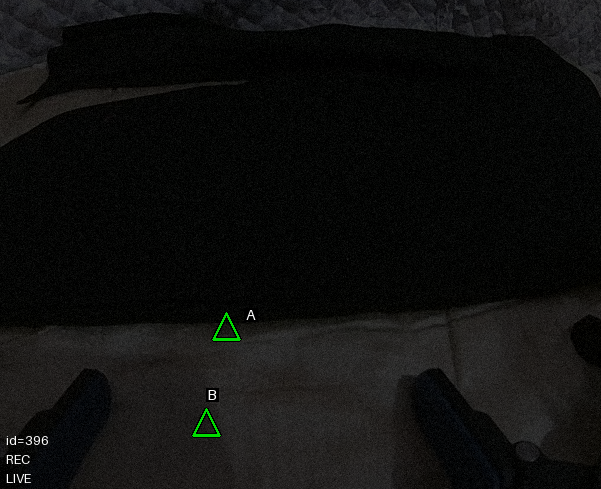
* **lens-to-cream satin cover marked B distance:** 9.7 cm
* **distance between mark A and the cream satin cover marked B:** 3.4 cm
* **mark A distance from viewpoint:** 11.9 cm
